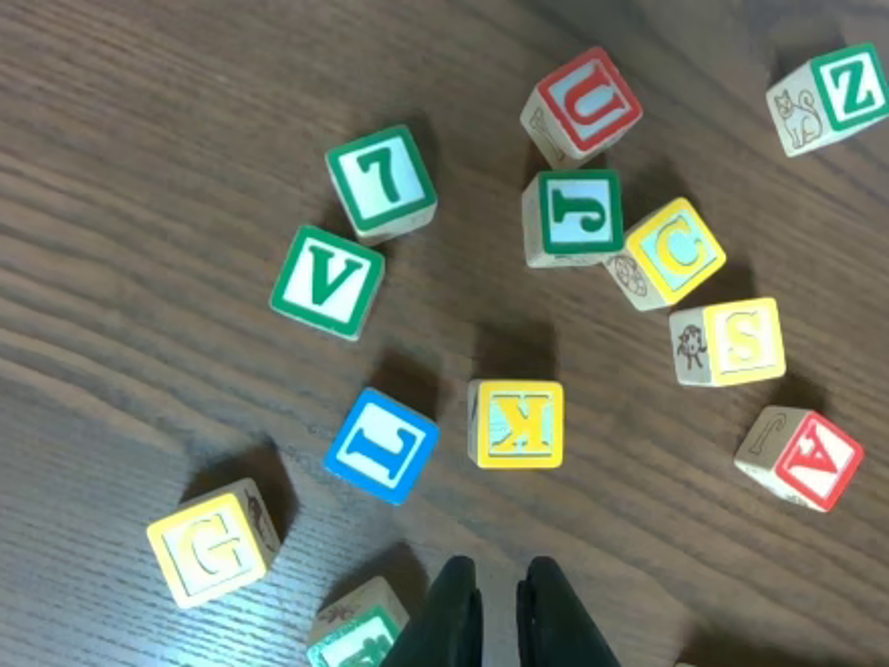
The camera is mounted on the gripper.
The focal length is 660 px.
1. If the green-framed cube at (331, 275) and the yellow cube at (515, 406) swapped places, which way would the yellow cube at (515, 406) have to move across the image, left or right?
left
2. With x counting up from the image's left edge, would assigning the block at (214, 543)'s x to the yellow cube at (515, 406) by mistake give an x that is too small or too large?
too small
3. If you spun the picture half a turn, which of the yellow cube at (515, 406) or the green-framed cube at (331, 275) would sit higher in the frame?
the yellow cube
